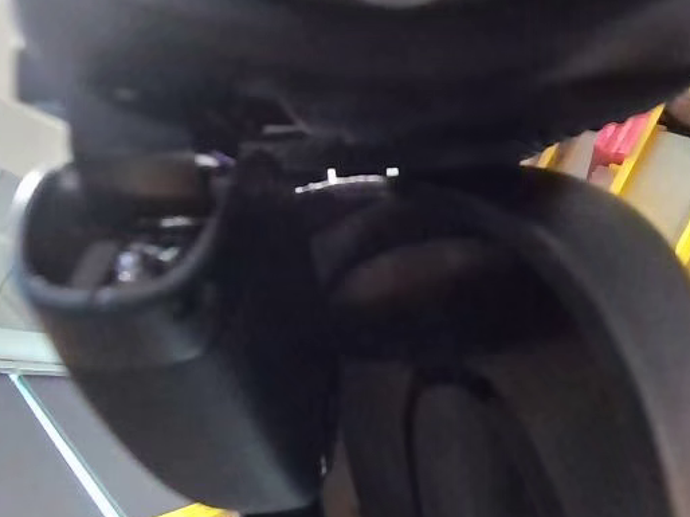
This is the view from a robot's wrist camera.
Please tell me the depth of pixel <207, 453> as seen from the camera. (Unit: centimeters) 6 cm
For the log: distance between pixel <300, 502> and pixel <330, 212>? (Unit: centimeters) 5 cm
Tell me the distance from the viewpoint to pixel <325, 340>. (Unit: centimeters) 7 cm
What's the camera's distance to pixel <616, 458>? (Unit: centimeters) 5 cm
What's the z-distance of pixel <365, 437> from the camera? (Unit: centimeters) 8 cm
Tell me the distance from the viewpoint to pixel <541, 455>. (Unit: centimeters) 7 cm
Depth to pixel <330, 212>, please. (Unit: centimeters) 6 cm
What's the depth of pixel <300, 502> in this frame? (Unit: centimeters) 7 cm
